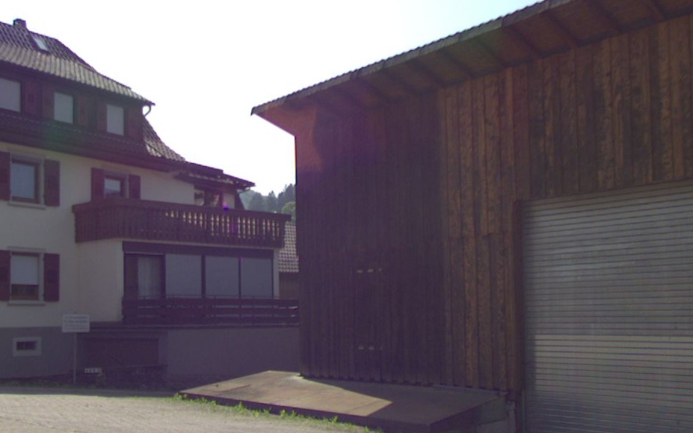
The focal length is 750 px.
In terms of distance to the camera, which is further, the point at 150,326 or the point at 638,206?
the point at 150,326

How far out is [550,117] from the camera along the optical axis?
544 inches

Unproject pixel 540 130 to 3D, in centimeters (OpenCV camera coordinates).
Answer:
(336, -144, 1391)

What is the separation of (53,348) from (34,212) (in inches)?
168

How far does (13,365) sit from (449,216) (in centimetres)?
1419

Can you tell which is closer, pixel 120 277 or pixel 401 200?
pixel 401 200

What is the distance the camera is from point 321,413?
1388cm

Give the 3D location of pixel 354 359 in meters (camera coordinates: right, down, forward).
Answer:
(0.16, 3.10, 16.63)

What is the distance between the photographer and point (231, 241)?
84.3ft

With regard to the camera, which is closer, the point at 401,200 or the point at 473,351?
the point at 473,351

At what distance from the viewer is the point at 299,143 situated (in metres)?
18.4

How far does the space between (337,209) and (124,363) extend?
30.9 feet

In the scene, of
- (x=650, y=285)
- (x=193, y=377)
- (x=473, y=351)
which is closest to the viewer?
(x=650, y=285)

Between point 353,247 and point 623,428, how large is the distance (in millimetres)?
6572

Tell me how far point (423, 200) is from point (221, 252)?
11.6m

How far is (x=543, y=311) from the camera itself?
1399 centimetres

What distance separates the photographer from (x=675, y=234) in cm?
1259

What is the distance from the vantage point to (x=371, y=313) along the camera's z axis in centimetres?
1640

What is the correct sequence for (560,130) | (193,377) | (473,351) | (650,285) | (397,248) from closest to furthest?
1. (650,285)
2. (560,130)
3. (473,351)
4. (397,248)
5. (193,377)

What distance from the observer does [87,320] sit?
1907 centimetres

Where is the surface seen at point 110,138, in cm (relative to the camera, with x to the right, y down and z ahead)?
(-830, -267, 2565)

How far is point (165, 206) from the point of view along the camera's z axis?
77.8 feet

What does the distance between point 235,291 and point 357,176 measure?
10.4 m
